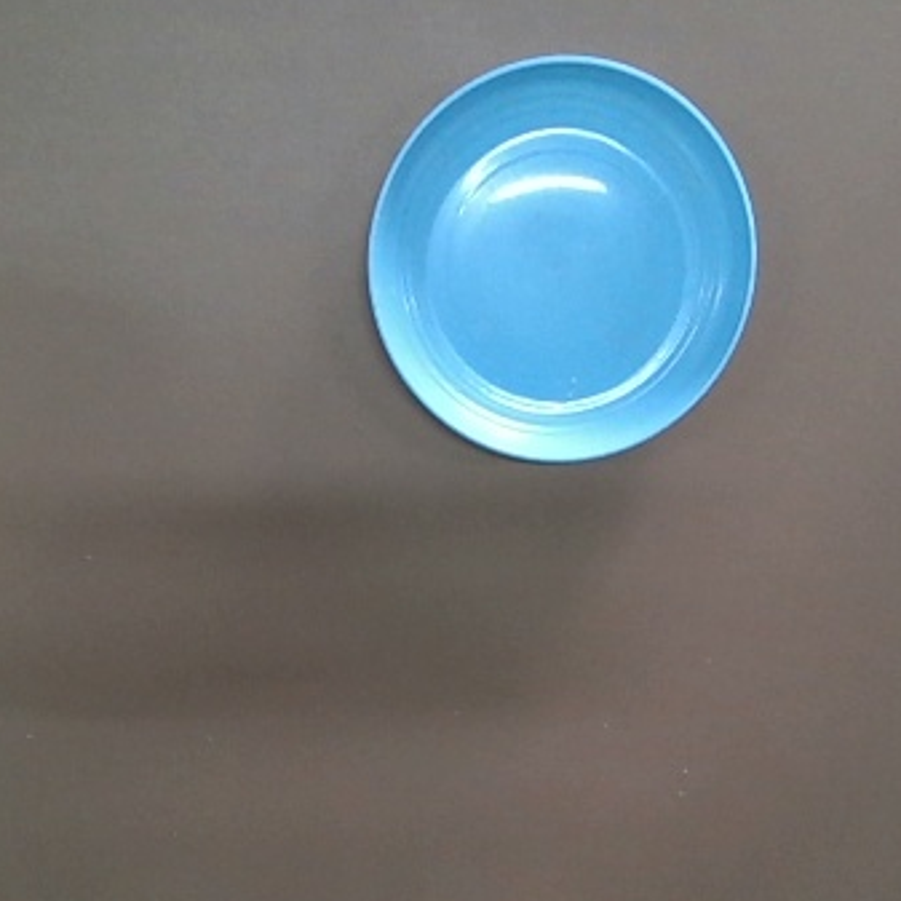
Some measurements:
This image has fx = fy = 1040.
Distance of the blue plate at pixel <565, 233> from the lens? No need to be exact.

540 mm.

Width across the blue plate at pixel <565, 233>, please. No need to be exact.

198 mm.

